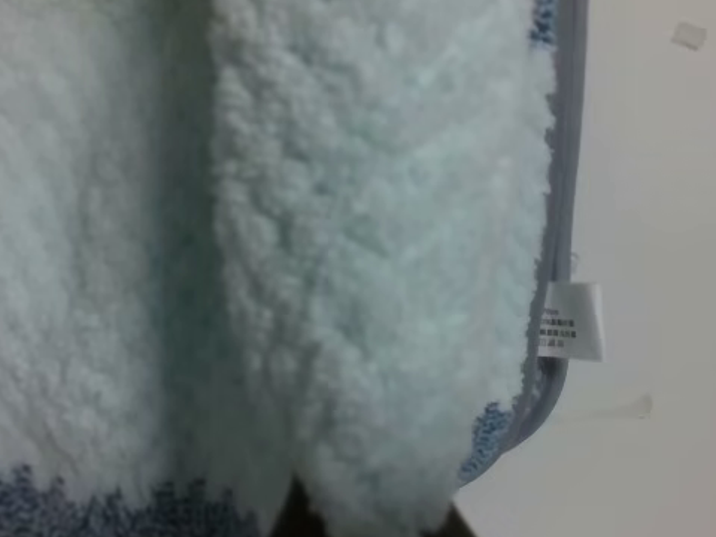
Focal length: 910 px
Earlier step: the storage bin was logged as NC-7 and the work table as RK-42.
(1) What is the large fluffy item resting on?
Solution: The fluffy item is resting on a plain white surface.
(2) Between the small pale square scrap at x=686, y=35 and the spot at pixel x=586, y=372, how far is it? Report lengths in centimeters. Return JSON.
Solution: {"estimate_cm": 9.7}
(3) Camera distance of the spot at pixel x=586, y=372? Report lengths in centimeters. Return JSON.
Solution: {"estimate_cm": 26.9}
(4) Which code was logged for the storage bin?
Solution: NC-7
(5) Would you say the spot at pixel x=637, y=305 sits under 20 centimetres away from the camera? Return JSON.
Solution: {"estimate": false}
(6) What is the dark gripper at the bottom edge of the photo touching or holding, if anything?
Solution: A fluffy, pale cloth
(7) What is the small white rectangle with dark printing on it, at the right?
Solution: It is a fabric label sewn to the edging.
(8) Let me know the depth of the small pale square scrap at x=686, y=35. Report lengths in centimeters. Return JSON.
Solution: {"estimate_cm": 24.8}
